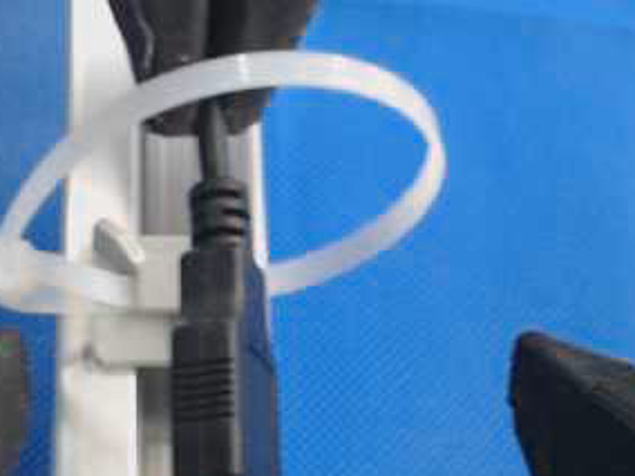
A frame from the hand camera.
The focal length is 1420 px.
**how far is it the surface at [45, 264] to the dark plug located at [222, 423]
A rough figure will do. Tell me briefly.**
46 mm

**I need to know which is nearer the camera, the dark plug located at [222, 423] or the surface at [45, 264]. Answer in a sentence.**
The dark plug located at [222, 423] is closer to the camera.

**For this image, determine the depth of the surface at [226, 115]. A rough figure will do. Tell me briefly.**
The camera is 177 mm from the surface at [226, 115].

**Guess how far the surface at [575, 119] is from the lens. A rough figure will do. Tell me briefly.**
Estimated at 270 mm.

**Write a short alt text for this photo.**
White plastic tie looped around a black cable by a pale rail.

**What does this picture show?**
A looped white plastic tie and a black cable connector are next to a pale rail, with a blue surface behind them.

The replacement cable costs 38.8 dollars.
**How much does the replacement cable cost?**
It costs 38.8 dollars.

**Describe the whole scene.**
A black cable with a ribbed connector runs along a pale rail, and a white plastic tie forms a loose loop around it. The background is a bright blue textured surface. Dark, blurry parts show at the top and at the lower left and right edges.

